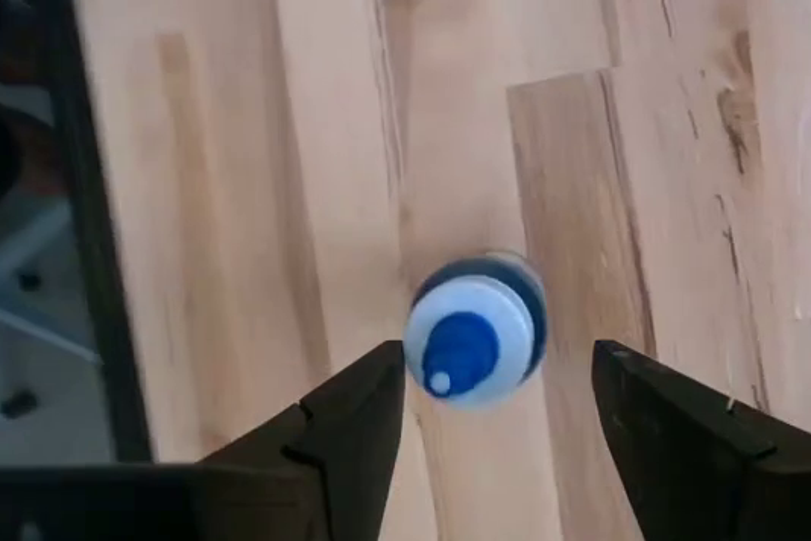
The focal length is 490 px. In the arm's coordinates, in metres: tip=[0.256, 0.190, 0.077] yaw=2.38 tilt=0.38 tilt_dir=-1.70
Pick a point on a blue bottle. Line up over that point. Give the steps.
Blue bottle: pixel (474, 329)
Going straight down, the gripper lands at: (500, 358)
Error right in the image ≈ -0.002 m
Error up in the image ≈ 0.009 m
Image right, in the arm's axes = (cos(yaw), sin(yaw)) = (cos(2.38), sin(2.38)) = (-0.724, 0.690)
Image up, in the arm's axes = (-sin(yaw), cos(yaw)) = (-0.690, -0.724)
Move = error right * image right + error up * image up = -0.002 * (-0.724, 0.690) + 0.009 * (-0.690, -0.724) = (-0.005, -0.008) m
Goal = tip + move = (0.256, 0.190) + (-0.005, -0.008) = (0.251, 0.182) m
Length of the move = sqrt((-0.005)^2 + (-0.008)^2) = 0.009 m
Lined up to begin with (within 0.02 m)? 0.009 < 0.02, so yes
